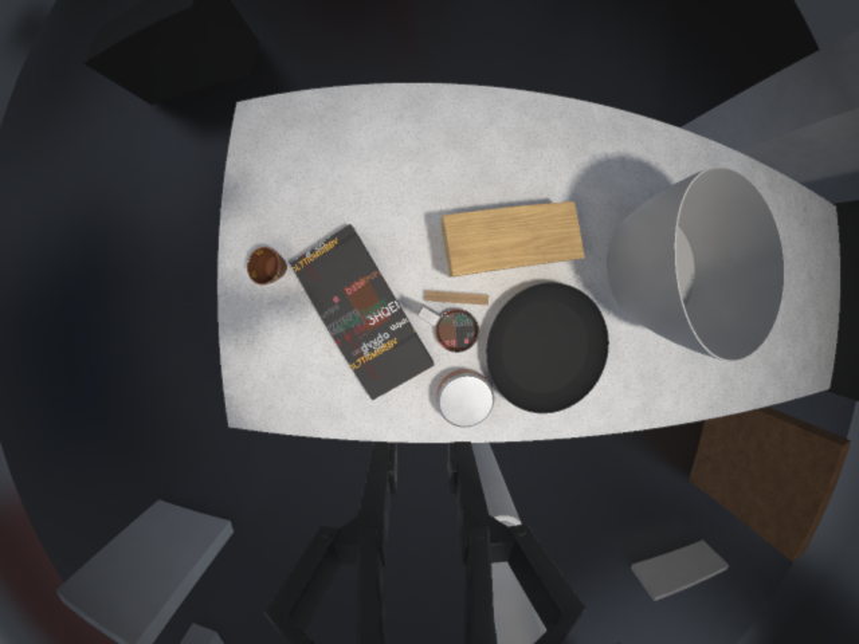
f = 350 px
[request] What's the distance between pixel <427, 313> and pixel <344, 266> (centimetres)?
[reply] Roughly 14 centimeters
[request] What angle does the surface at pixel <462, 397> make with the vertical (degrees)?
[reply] Roughly 90°
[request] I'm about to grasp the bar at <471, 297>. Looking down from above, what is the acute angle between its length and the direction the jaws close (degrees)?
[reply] Roughly 4°
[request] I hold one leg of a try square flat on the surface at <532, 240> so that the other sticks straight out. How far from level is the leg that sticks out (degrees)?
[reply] Roughly 90°
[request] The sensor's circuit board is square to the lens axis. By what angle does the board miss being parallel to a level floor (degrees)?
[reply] Roughly 6°
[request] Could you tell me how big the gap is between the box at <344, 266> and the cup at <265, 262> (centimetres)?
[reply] Roughly 1 centimeter
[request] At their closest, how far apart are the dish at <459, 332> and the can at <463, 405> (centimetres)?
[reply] Roughly 3 centimeters
